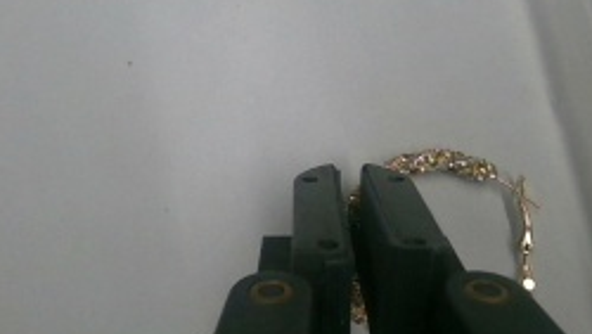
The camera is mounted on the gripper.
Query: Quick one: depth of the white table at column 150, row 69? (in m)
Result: 0.117
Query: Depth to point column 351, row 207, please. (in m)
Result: 0.098
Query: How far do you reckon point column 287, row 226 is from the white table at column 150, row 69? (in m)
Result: 0.047
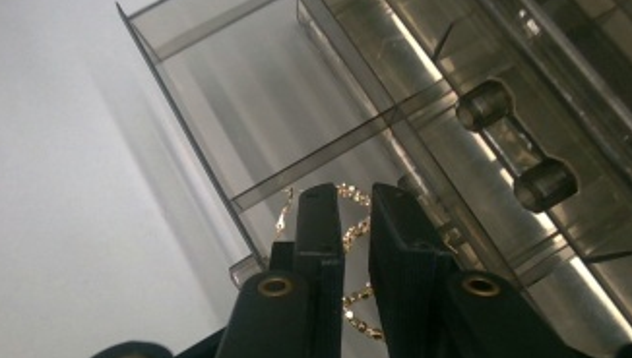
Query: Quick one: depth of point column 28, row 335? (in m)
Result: 0.167
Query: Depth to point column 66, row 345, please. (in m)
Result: 0.166
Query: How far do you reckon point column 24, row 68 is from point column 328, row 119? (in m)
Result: 0.151
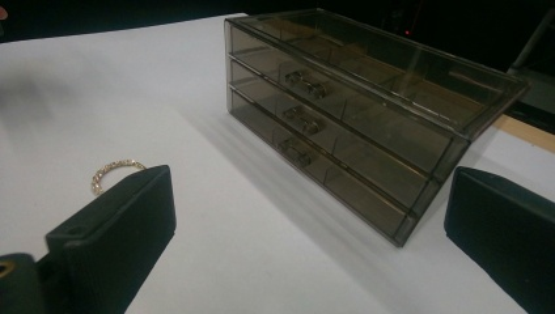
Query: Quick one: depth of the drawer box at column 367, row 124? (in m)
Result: 0.195
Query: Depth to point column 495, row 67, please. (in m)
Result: 1.446
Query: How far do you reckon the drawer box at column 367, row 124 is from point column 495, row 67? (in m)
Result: 1.694
